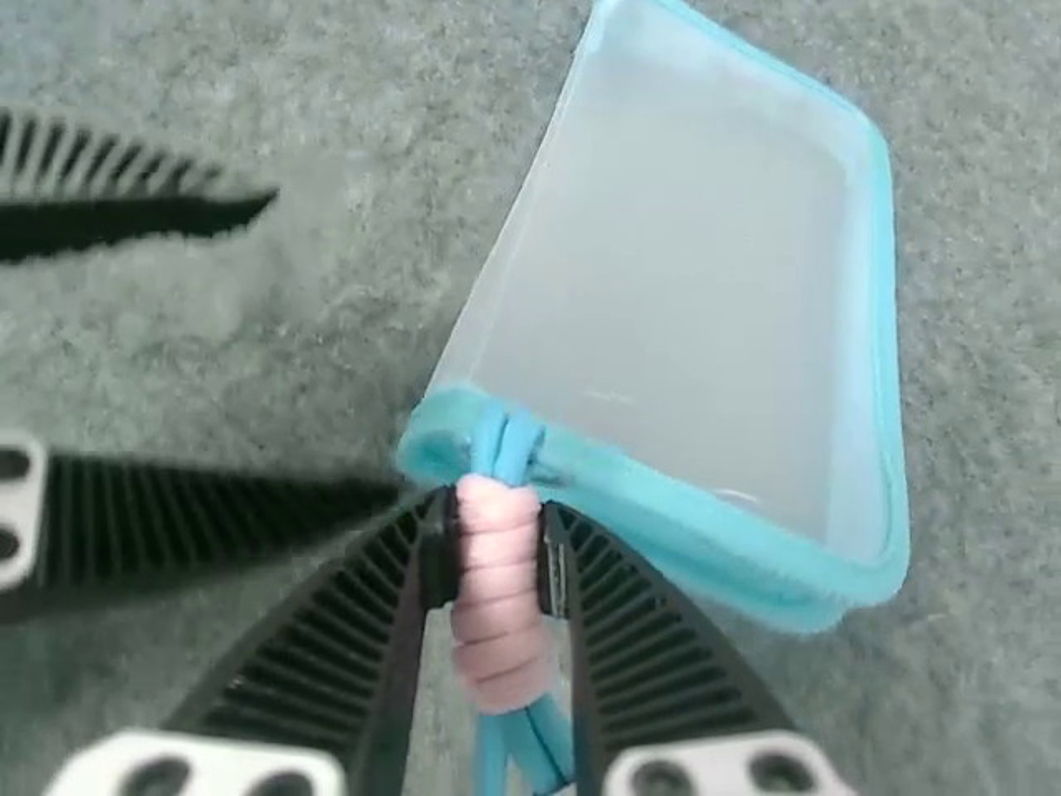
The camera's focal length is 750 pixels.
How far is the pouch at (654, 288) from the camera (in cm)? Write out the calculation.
Actual span ≈ 15.7 cm
Opposite edges: (506, 222), (899, 399)
Span in the image = √((899 − 506)² + (399 − 222)²) = 431 px
Distance = focal length × actual span ÷ span in the image = 750 × 15.7 ÷ 431 = 27.3 cm
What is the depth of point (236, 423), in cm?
24.0
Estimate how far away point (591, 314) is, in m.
0.267
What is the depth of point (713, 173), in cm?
29.0
